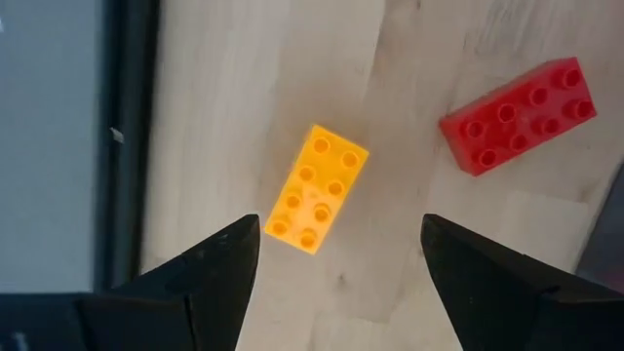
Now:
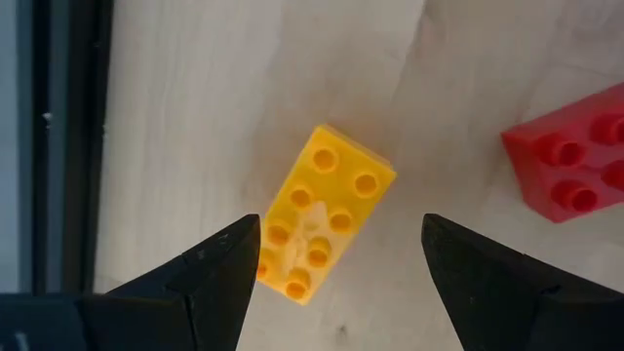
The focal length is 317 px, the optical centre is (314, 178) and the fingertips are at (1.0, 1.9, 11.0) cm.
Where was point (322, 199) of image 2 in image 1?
[321, 173]
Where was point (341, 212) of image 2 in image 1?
[335, 181]
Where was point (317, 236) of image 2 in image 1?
[319, 202]
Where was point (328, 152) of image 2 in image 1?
[323, 140]
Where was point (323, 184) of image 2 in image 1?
[321, 162]
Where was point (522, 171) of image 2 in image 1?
[452, 144]
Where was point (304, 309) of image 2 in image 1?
[313, 259]
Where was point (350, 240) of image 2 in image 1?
[343, 201]
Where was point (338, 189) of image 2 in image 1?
[331, 165]
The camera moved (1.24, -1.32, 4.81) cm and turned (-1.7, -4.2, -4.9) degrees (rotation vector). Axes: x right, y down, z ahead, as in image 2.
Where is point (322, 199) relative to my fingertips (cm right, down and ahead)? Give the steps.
Match in image 1: (321, 173)
Lens distortion: small
Without the rotation = (321, 173) rotated by (1.7, 4.2, 4.9) degrees = (345, 165)
Parallax in y = 165 - 199 = -34 px
Pixels from centre = 165 - 178 = -13 px
Depth = (focal length · move down - pixels from centre · move ahead) / parallax = (317 · (-1.32) - (-13) · 4.81) / (-34) = (-418.44 - (-62.53)) / (-34) = -355.91 / (-34) = 10.5 cm
Right of the camera = (x - centre x) · depth / focal length = (322 - 314) · 10.5 / 317 = 0.3 cm
Down from the camera = (y - centre y) · depth / focal length = (199 - 178) · 10.5 / 317 = 0.7 cm
Offset = (right, down, depth) - fingertips = (0.3, 0.7, 10.5) - (1.0, 1.9, 11.0) = (-0.7, -1.2, -0.5) cm
Is that point where the fingertips would close? maybe
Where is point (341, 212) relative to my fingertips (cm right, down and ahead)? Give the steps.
Match in image 1: (335, 181)
Lens distortion: small
Without the rotation = (335, 181) rotated by (1.7, 4.2, 4.9) degrees = (359, 174)
Parallax in y = 174 - 212 = -38 px
Pixels from centre = 174 - 178 = -4 px
Depth = (focal length · move down - pixels from centre · move ahead) / parallax = (317 · (-1.32) - (-4) · 4.81) / (-38) = (-418.44 - (-19.24)) / (-38) = -399.2 / (-38) = 10.5 cm
Right of the camera = (x - centre x) · depth / focal length = (341 - 314) · 10.5 / 317 = 0.9 cm
Down from the camera = (y - centre y) · depth / focal length = (212 - 178) · 10.5 / 317 = 1.1 cm
Offset = (right, down, depth) - fingertips = (0.9, 1.1, 10.5) - (1.0, 1.9, 11.0) = (-0.1, -0.8, -0.5) cm
Is that point where the fingertips would close? yes
